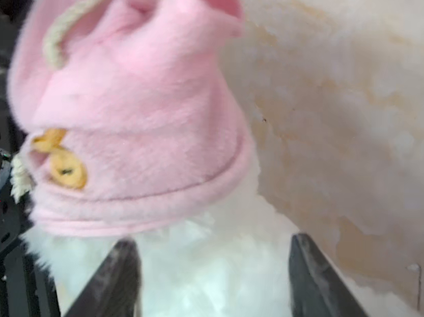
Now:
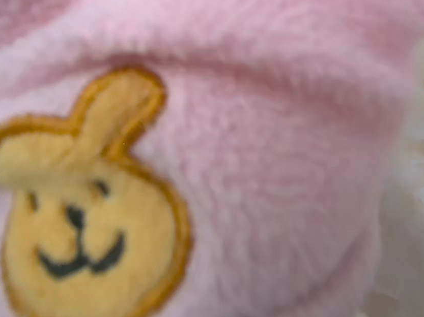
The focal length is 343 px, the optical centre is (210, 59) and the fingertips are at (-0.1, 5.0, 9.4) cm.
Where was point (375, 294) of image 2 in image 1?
[363, 235]
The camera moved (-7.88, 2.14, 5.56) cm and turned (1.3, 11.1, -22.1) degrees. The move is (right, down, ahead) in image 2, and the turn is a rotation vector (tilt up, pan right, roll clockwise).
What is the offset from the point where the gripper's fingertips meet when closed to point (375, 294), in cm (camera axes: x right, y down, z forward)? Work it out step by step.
Match in image 1: (363, 235)
Lens distortion: small
Without the rotation = (363, 235) rotated by (-1.3, -11.1, 22.1) degrees = (217, 268)
Disparity in x = 217 − 375 = -158 px
Pixels from centre = 217 − 210 = 7 px
Depth = (focal length × move right − pixels from centre × move ahead) / disparity = (343 × (-7.88) − 7 × 5.56) / (-158) = (-2702.84 − 38.92) / (-158) = -2741.76 / (-158) = 17.4 cm
Right of the camera ≈ 8.4 cm
Down from the camera ≈ 11.3 cm
From the fingertips = (right, down, depth) − fingertips = (8.4, 11.3, 17.4) − (-0.1, 5.0, 9.4) = (8.5, 6.3, 8.0) cm
Would the fingertips close on that exact spot? no
